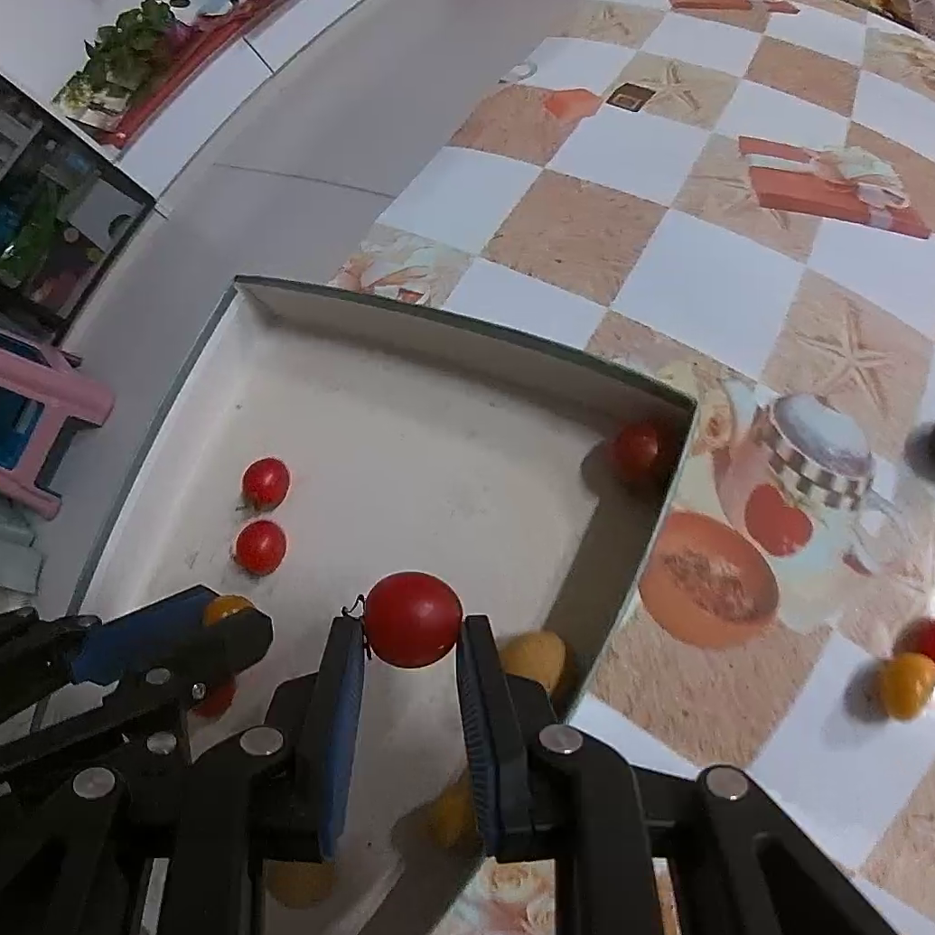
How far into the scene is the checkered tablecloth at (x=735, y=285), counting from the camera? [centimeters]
Roughly 18.0 centimeters.
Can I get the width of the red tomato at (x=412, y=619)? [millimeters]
Roughly 22 millimeters.
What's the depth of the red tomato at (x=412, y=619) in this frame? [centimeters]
Roughly 11.5 centimeters.
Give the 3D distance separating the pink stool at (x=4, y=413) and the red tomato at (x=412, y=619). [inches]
Roughly 58.1 inches.
